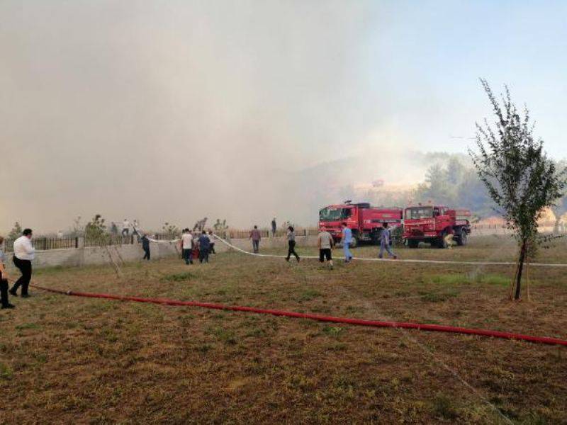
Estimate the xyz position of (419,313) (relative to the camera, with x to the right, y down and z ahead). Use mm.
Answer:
(2553, 1900, 7707)

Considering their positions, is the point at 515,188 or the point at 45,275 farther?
the point at 45,275

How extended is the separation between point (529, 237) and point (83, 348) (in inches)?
333

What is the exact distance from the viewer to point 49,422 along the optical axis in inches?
151

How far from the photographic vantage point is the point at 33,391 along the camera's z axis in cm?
454

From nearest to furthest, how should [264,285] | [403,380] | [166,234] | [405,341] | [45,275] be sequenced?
[403,380]
[405,341]
[264,285]
[45,275]
[166,234]

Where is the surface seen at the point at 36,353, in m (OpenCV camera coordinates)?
(-3.53, 2.02, 5.86)

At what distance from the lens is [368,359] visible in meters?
5.27

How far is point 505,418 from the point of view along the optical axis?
362 cm

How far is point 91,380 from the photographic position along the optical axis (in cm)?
483

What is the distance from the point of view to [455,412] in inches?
148

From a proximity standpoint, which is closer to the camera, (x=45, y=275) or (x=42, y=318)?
(x=42, y=318)

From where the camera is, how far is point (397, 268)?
48.4ft

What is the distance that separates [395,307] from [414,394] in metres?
4.26

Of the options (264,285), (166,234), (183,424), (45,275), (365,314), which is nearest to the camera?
(183,424)

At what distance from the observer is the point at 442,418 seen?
3.67m

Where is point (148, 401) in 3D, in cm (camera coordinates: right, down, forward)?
(-139, 194, 422)

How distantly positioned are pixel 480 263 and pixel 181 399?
14.4 metres

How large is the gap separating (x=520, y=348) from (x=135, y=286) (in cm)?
995

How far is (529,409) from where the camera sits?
12.6 ft

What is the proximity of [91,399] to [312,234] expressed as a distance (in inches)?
1168

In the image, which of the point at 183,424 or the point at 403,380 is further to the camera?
the point at 403,380

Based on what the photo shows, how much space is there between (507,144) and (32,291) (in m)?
12.8
